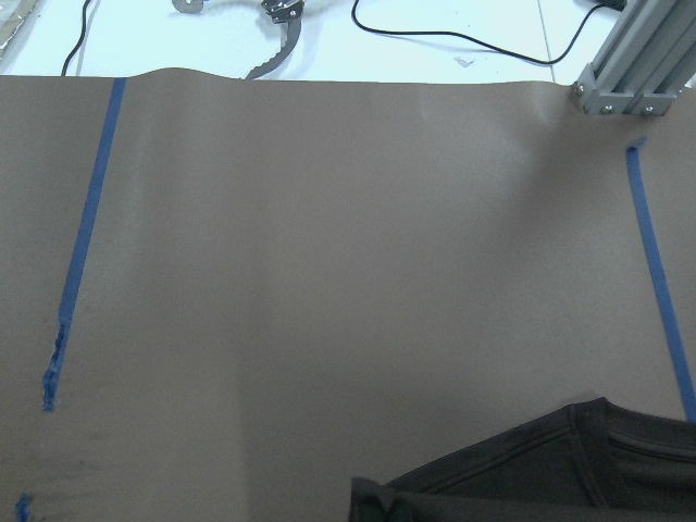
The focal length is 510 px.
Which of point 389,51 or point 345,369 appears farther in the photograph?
point 389,51

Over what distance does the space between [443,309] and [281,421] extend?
12.6cm

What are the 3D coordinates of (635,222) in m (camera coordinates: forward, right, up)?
(0.364, 0.207, 0.030)

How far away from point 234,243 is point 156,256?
5.4cm

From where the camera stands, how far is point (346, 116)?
39.5 cm

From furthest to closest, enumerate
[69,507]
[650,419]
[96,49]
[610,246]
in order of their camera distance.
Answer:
[96,49] > [610,246] > [650,419] > [69,507]

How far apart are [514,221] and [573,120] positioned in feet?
0.344

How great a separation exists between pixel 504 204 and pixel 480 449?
171mm

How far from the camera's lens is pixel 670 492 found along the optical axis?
29.3 centimetres

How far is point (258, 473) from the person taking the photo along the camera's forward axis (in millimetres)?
297

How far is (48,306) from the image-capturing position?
1.092 ft

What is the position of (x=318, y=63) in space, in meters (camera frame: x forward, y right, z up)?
(0.548, -0.033, 0.217)

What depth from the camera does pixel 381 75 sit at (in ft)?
1.782

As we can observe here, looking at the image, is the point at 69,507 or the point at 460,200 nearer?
the point at 69,507

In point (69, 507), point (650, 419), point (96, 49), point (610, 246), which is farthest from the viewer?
point (96, 49)

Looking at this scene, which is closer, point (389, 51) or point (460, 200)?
point (460, 200)

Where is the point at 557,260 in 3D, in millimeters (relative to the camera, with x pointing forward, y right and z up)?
(352, 145, 2)

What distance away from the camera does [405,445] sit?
0.995 ft

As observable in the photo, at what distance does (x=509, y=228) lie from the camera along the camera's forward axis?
361 mm

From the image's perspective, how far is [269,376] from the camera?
1.044 feet

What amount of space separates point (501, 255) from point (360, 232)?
100mm

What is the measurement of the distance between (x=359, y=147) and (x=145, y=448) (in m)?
0.251

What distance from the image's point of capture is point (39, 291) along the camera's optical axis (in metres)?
0.336
